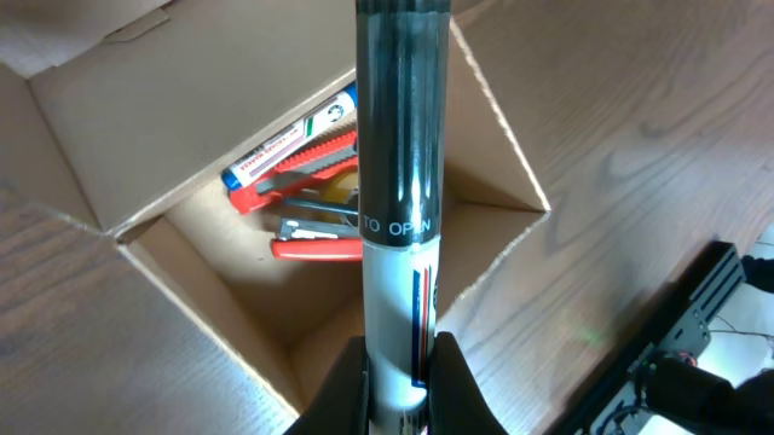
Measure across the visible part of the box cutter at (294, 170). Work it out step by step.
Real span: about 2.2 cm
Edge pixels: (289, 157), (302, 187)
Span in the image = sqrt((302 - 289)^2 + (187 - 157)^2) = 33 px
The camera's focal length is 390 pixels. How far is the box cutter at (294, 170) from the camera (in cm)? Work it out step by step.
Distance from the camera = focal length * real span / span in the image = 390 * 2.2 / 33 = 26.0 cm
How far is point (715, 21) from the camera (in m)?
0.446
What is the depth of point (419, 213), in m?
0.067
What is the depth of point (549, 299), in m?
0.392
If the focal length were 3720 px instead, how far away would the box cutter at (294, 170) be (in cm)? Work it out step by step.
Distance from the camera = focal length * real span / span in the image = 3720 * 2.2 / 33 = 248.0 cm
